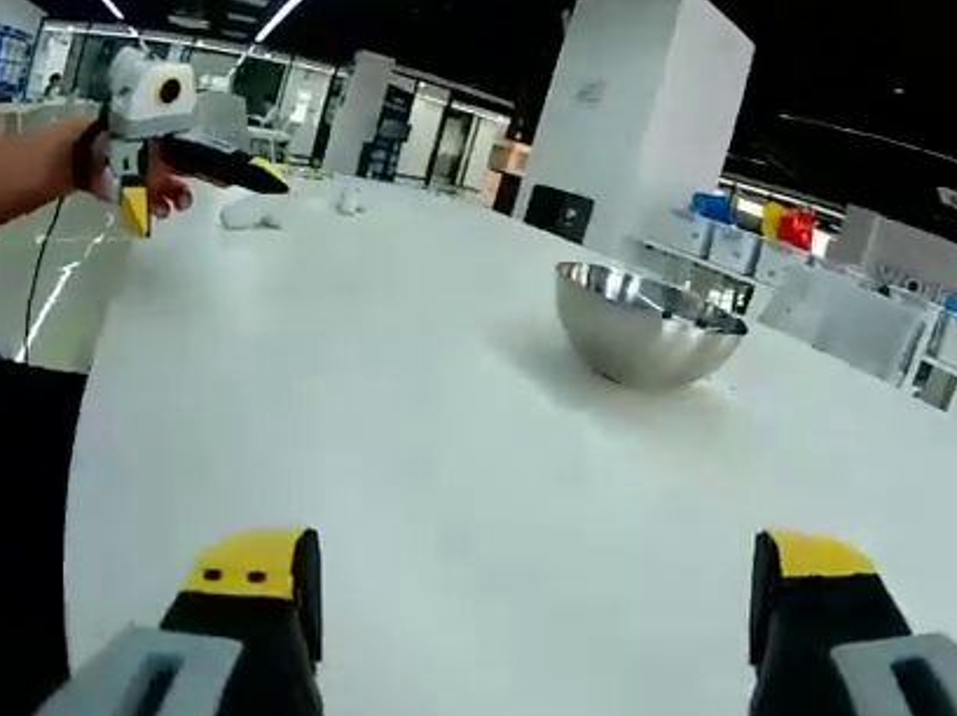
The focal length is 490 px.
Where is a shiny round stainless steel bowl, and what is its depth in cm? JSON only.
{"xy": [644, 333], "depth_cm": 40.6}
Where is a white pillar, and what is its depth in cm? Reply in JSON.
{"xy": [649, 76], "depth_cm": 295.2}
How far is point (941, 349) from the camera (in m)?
1.778
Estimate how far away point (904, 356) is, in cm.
105.8
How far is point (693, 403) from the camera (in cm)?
48.1
